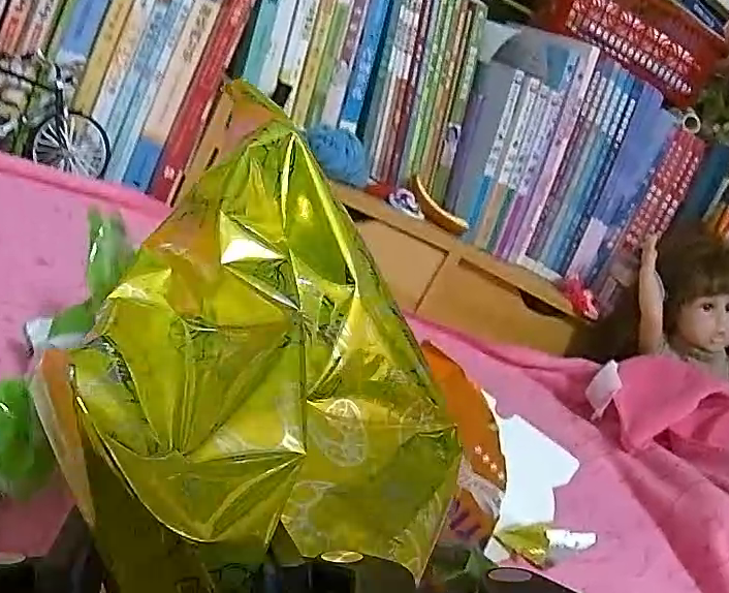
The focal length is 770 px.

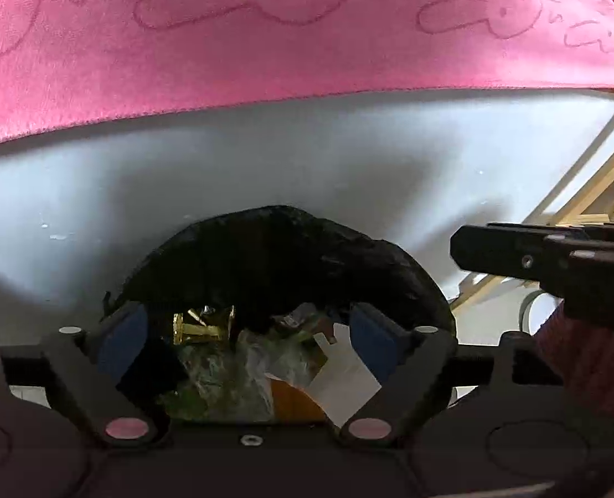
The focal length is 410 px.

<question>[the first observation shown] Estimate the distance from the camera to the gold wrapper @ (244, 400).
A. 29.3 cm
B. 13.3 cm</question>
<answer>B. 13.3 cm</answer>
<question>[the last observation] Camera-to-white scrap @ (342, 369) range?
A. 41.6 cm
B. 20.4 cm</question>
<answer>A. 41.6 cm</answer>
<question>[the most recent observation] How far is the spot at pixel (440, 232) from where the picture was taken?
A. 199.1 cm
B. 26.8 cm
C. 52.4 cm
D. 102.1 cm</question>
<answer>C. 52.4 cm</answer>
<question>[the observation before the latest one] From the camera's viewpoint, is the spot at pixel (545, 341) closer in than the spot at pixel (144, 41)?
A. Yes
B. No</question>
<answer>B. No</answer>
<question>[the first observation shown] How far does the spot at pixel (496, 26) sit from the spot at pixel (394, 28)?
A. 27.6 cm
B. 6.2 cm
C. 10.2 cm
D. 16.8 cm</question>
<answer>C. 10.2 cm</answer>
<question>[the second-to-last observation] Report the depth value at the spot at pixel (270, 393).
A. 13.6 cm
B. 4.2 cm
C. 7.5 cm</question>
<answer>A. 13.6 cm</answer>
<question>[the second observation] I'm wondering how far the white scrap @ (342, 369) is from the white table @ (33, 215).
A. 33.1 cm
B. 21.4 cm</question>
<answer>A. 33.1 cm</answer>
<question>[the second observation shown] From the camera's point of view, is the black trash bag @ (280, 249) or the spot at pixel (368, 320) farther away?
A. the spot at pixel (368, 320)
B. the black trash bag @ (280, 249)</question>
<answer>B. the black trash bag @ (280, 249)</answer>
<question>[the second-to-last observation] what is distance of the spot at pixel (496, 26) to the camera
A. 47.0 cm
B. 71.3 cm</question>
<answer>B. 71.3 cm</answer>
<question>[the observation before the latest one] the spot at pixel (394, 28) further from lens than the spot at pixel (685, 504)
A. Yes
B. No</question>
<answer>A. Yes</answer>
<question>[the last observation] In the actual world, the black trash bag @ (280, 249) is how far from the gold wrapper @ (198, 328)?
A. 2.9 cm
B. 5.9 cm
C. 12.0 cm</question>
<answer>C. 12.0 cm</answer>
